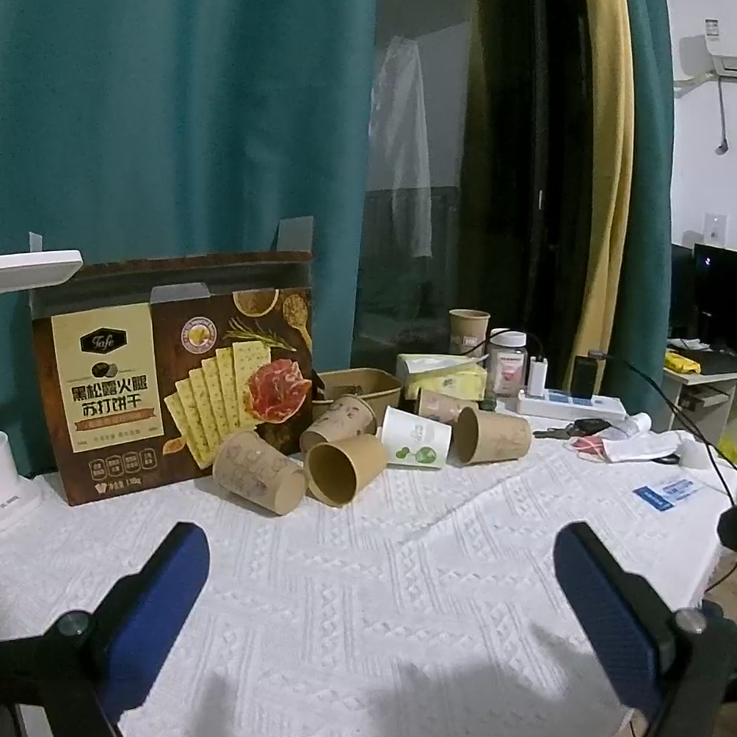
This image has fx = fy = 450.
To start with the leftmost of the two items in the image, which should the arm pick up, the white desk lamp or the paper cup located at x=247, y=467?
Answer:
the white desk lamp
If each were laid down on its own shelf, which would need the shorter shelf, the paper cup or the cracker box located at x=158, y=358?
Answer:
the paper cup
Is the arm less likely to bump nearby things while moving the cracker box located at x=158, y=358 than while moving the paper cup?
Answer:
no
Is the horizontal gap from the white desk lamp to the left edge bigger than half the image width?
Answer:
no
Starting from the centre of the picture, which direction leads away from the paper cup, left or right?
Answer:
right
